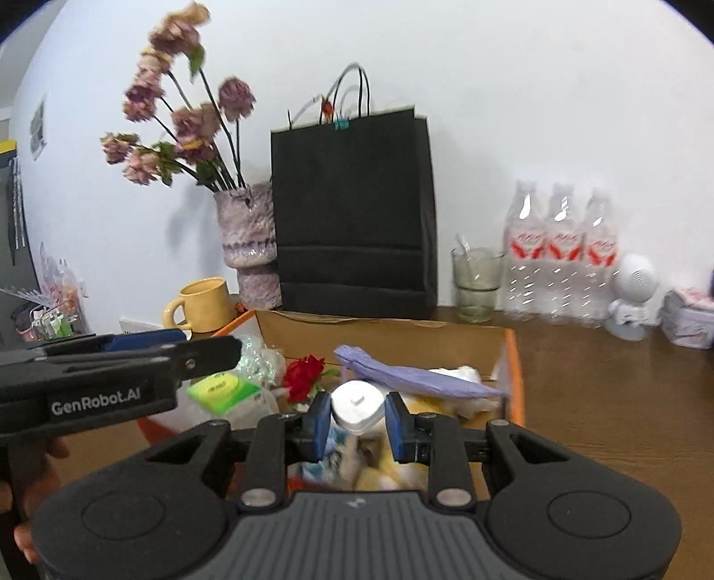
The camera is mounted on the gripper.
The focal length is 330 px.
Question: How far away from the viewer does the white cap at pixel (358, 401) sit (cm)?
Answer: 14.8

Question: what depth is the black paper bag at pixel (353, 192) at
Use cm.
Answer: 45.9

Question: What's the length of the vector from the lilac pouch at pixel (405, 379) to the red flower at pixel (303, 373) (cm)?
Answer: 12.1

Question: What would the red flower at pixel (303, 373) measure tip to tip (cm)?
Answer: 5.1

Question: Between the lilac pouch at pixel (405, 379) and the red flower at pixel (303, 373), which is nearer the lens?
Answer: lilac pouch

